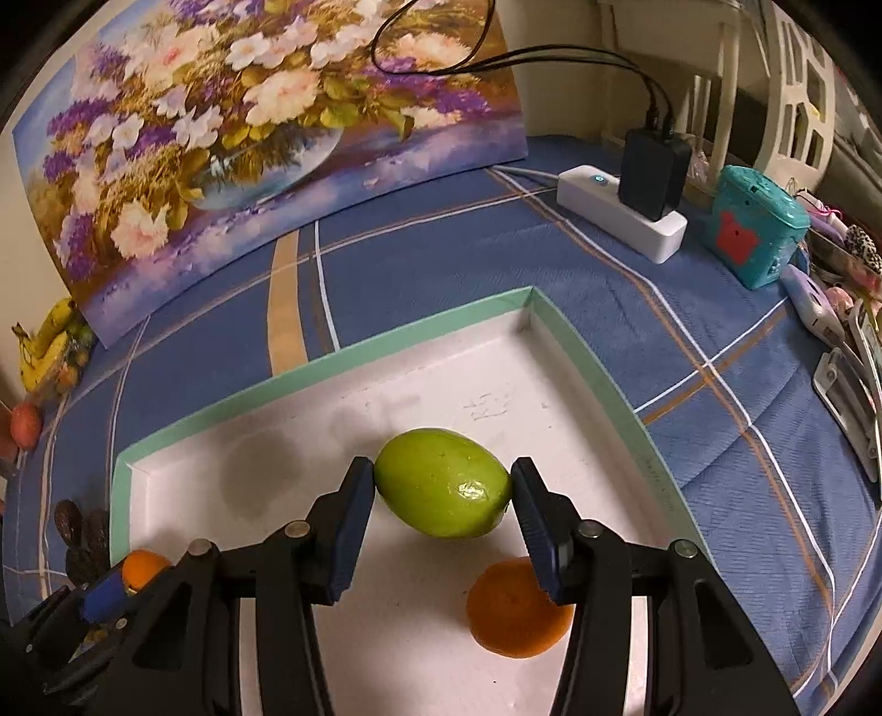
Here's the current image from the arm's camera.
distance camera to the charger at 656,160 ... 15.7 cm
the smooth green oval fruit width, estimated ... 4.7 cm
